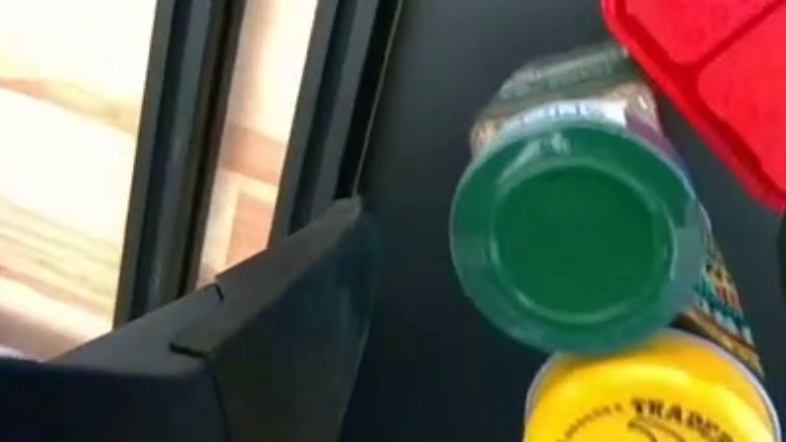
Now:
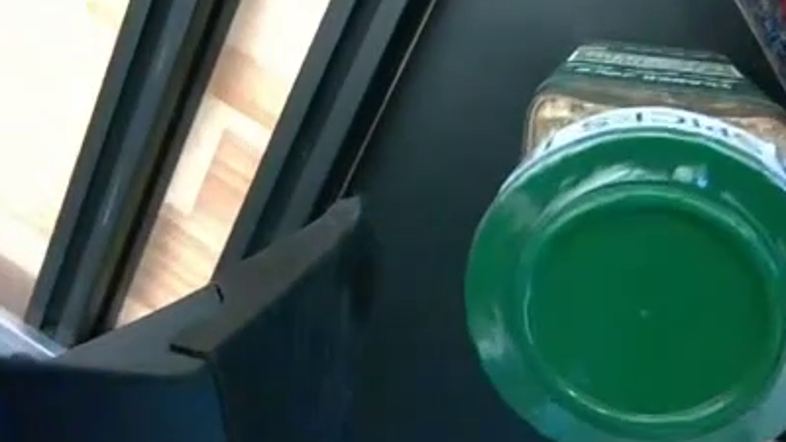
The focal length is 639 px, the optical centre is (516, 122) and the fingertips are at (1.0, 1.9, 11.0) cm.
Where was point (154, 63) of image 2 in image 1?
[173, 147]
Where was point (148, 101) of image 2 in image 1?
[173, 180]
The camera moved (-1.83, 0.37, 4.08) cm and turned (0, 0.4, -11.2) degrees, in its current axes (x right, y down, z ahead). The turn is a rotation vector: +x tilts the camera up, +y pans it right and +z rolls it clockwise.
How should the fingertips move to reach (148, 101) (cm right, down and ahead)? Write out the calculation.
Same point in image 1: (173, 180)
Lens distortion: small
With the camera's turn undone = (173, 180) rotated by (0, -0.4, 11.2) degrees = (162, 112)
Shift in x = 162 - 148 = 14 px
Pixels from centre = 162 - 516 = -354 px
Depth = (focal length * move right - pixels from centre * move ahead) / shift = (639 * (-1.83) - (-354) * 4.08) / 14 = (-1169.37 - (-1444.32)) / 14 = 274.95 / 14 = 19.6 cm
Right of the camera = (x - centre x) * depth / focal length = (148 - 516) * 19.6 / 639 = -11.3 cm
Down from the camera = (y - centre y) * depth / focal length = (101 - 122) * 19.6 / 639 = -0.6 cm
From the fingertips = (right, down, depth) - fingertips = (-11.3, -0.6, 19.6) - (1.0, 1.9, 11.0) = (-12.3, -2.5, 8.6) cm
If I closed now, would that point be between the fingertips? no
